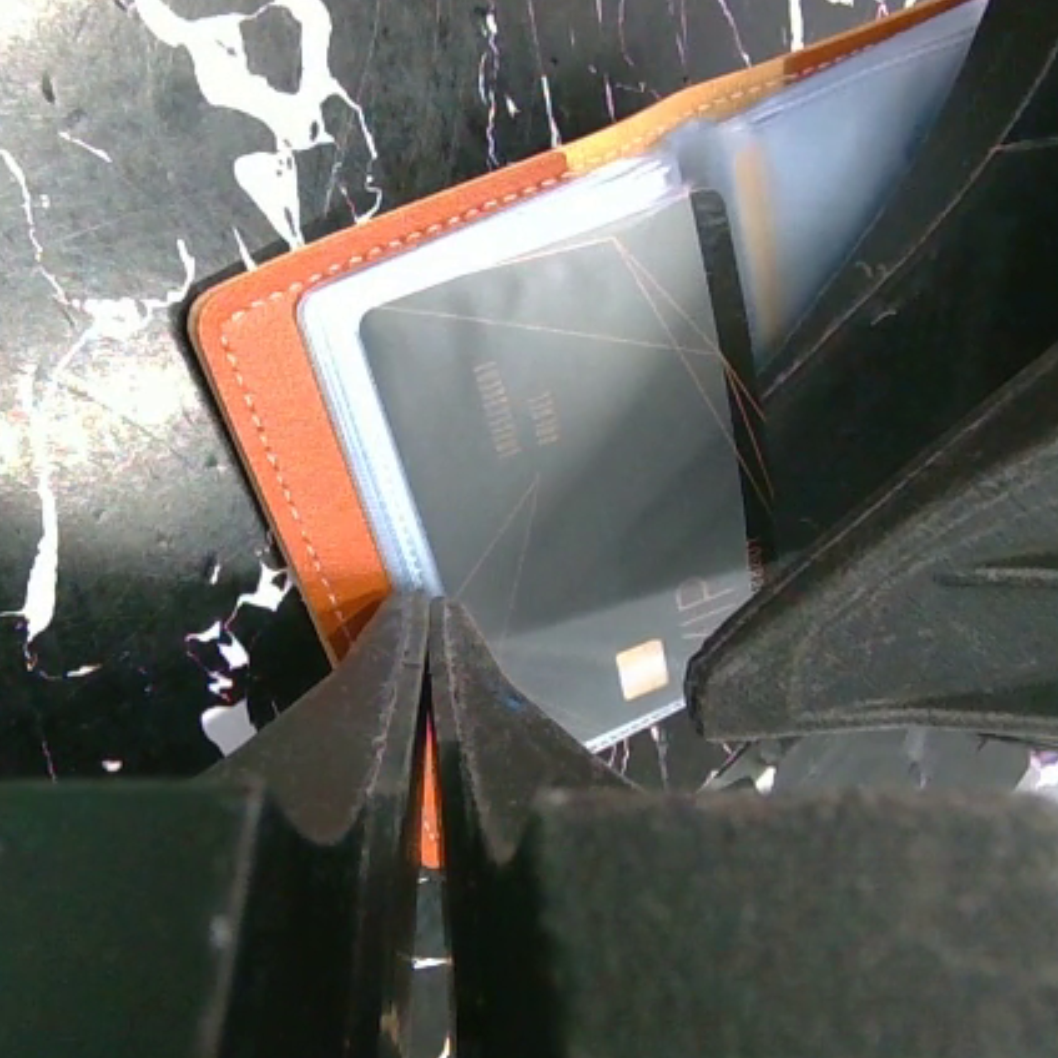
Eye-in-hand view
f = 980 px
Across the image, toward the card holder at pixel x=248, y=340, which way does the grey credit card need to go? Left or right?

Left.

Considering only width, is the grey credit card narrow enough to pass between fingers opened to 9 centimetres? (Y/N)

Y.

